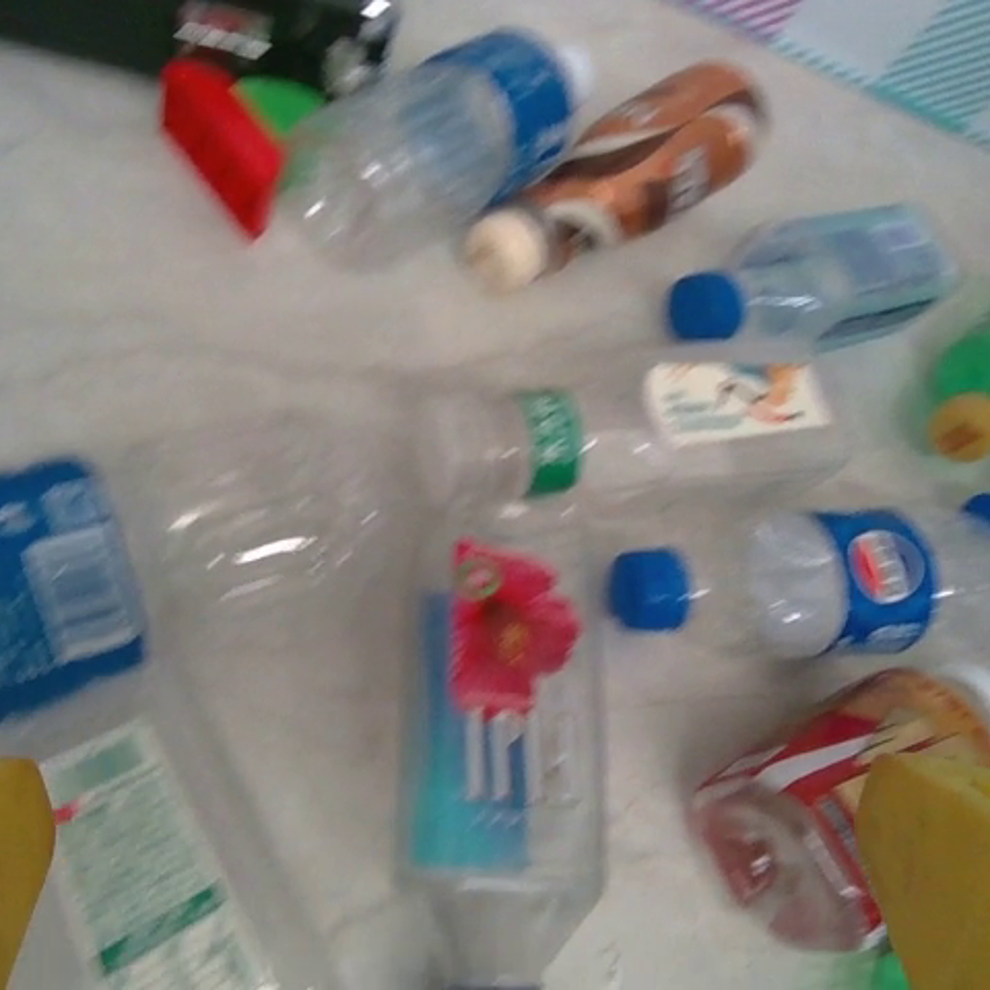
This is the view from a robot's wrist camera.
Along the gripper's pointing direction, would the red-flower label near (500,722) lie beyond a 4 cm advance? yes
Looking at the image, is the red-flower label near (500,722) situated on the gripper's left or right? From what I can see, right.
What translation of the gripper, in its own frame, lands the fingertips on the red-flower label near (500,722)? You'd move 1.4 cm to the right, 8.0 cm down and 10.4 cm forward.
